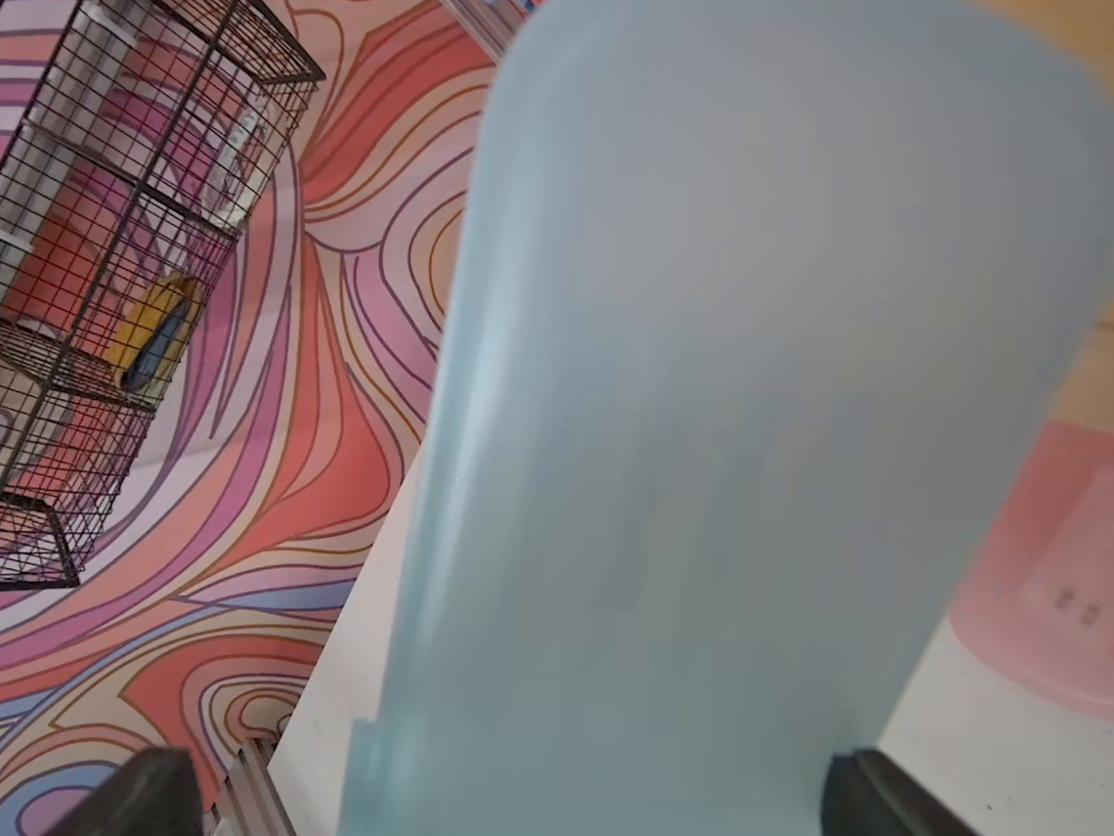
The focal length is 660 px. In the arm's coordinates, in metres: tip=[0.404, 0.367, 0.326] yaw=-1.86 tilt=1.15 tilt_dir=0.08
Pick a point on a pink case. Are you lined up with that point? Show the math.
Pink case: pixel (1096, 573)
Where the gripper would land if lowered straight down: (783, 815)
Offset right in the image ≈ 0.085 m
Offset up in the image ≈ 0.084 m
Image right, in the arm's axes = (cos(yaw), sin(yaw)) = (cos(-1.86), sin(-1.86)) = (-0.285, -0.958)
Image up, in the arm's axes = (-sin(yaw), cos(yaw)) = (0.958, -0.285)
Move = offset right × image right + offset up × image up = 0.085 × (-0.285, -0.958) + 0.084 × (0.958, -0.285) = (0.056, -0.105) m
New position = tip + move = (0.404, 0.367) + (0.056, -0.105) = (0.460, 0.262) m
Length of the move = √(0.056² + (-0.105)²) = 0.119 m
Lined up (within 0.02 m)? 0.119 ≥ 0.02, so no
